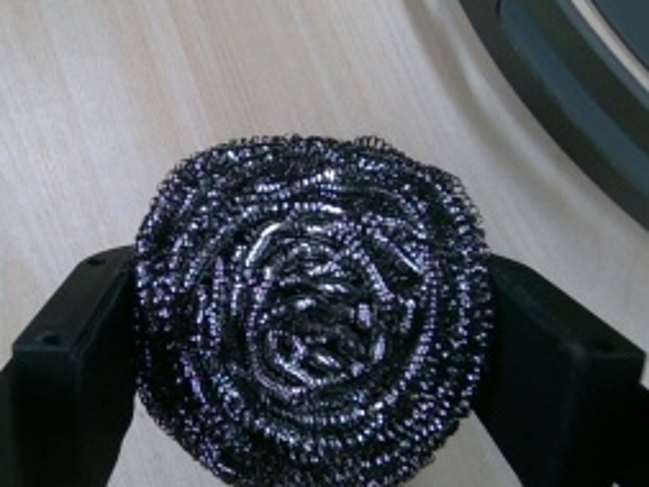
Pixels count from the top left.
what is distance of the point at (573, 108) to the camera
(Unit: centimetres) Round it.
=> 17 centimetres.
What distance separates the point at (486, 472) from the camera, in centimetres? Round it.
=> 17 centimetres.
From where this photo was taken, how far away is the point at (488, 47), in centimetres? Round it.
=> 18 centimetres.
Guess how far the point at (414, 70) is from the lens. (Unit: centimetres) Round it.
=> 18 centimetres.
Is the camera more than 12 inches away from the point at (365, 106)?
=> Nope.
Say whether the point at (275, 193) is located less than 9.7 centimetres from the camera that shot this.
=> Yep.
